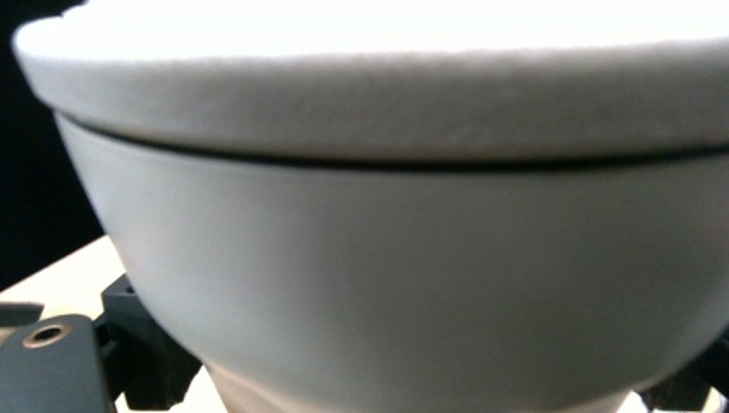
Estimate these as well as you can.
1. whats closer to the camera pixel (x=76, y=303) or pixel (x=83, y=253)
Pixel (x=76, y=303)
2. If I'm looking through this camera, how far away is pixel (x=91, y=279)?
Around 0.441 meters
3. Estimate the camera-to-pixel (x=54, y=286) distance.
Around 0.436 meters
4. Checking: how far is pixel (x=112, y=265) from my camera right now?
Around 0.458 meters
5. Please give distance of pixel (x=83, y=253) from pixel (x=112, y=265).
Around 0.065 meters
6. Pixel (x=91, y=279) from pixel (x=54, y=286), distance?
Around 0.042 meters
